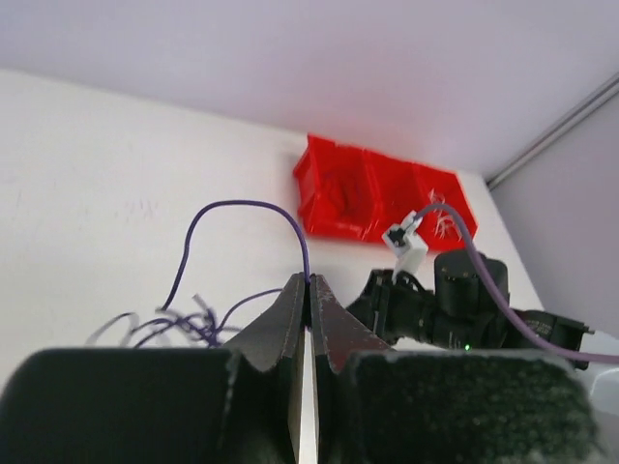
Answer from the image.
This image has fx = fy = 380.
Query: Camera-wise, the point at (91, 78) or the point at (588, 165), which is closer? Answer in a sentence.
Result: The point at (91, 78) is closer to the camera.
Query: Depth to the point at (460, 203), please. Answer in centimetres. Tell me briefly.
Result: Depth: 78.2 centimeters.
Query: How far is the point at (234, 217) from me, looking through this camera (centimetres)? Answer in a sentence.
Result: It's about 60.6 centimeters away.
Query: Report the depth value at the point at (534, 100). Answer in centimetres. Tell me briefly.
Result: Estimated at 80.2 centimeters.
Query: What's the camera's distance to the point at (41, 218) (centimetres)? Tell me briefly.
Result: Maybe 48.0 centimeters.
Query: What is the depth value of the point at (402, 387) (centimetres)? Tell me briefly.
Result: About 3.1 centimeters from the camera.
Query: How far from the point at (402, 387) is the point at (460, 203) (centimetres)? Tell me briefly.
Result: About 81.3 centimeters.
